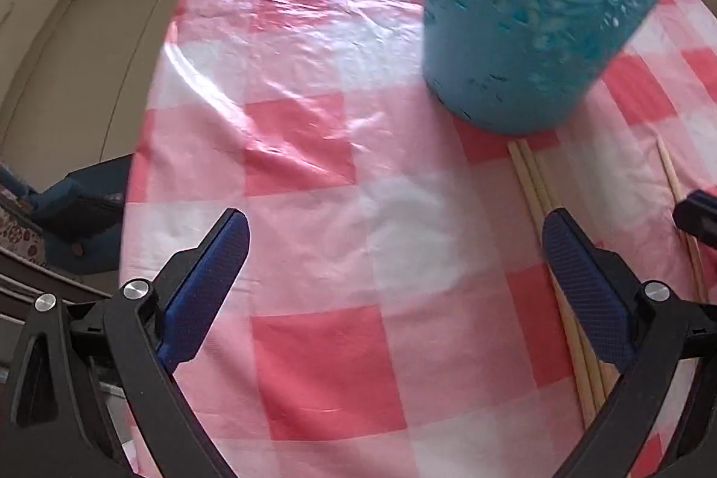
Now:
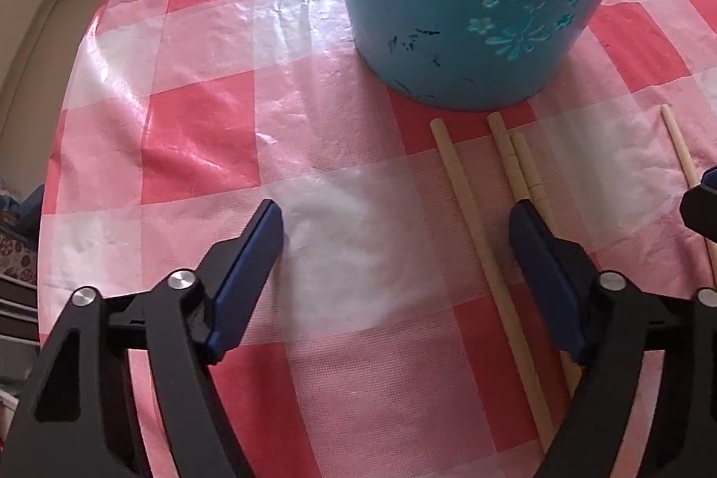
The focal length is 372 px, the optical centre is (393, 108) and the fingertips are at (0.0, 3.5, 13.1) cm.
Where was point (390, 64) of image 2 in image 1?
[461, 97]
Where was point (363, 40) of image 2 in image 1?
[441, 78]
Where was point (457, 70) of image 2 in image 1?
[512, 105]
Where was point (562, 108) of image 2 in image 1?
[577, 135]
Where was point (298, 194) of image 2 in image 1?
[389, 191]
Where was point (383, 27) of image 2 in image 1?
[465, 71]
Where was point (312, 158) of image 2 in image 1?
[399, 164]
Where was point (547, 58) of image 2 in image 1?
[572, 100]
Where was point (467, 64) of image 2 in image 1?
[520, 101]
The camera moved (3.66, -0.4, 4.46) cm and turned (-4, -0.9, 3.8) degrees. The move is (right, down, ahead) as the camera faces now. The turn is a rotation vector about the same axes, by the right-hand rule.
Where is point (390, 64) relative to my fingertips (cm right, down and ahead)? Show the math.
Same point in image 1: (461, 97)
Lens distortion: small
Without the rotation = (461, 97) rotated by (4, 0.9, -3.8) degrees = (466, 66)
Parallax in x = 466 - 390 = 76 px
Pixels from centre = 466 - 393 = 73 px
Depth = (focal length * move right - pixels from centre * move ahead) / parallax = (372 * 3.66 - 73 * 4.46) / 76 = (1361.52 - 325.58) / 76 = 1035.94 / 76 = 13.6 cm
Right of the camera = (x - centre x) * depth / focal length = (390 - 393) * 13.6 / 372 = -0.1 cm
Down from the camera = (y - centre y) * depth / focal length = (64 - 108) * 13.6 / 372 = -1.6 cm
From the fingertips = (right, down, depth) - fingertips = (-0.1, -1.6, 13.6) - (0.0, 3.5, 13.1) = (-0.1, -5.1, 0.5) cm
Between the fingers? no
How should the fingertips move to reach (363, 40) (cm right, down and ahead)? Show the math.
Same point in image 1: (441, 78)
Lens distortion: small
Without the rotation = (441, 78) rotated by (4, 0.9, -3.8) degrees = (444, 48)
Parallax in x = 444 - 363 = 81 px
Pixels from centre = 444 - 393 = 51 px
Depth = (focal length * move right - pixels from centre * move ahead) / parallax = (372 * 3.66 - 51 * 4.46) / 81 = (1361.52 - 227.46) / 81 = 1134.06 / 81 = 14.0 cm
Right of the camera = (x - centre x) * depth / focal length = (363 - 393) * 14.0 / 372 = -1.1 cm
Down from the camera = (y - centre y) * depth / focal length = (40 - 108) * 14.0 / 372 = -2.6 cm
From the fingertips = (right, down, depth) - fingertips = (-1.1, -2.6, 14.0) - (0.0, 3.5, 13.1) = (-1.1, -6.1, 0.9) cm
Between the fingers? no
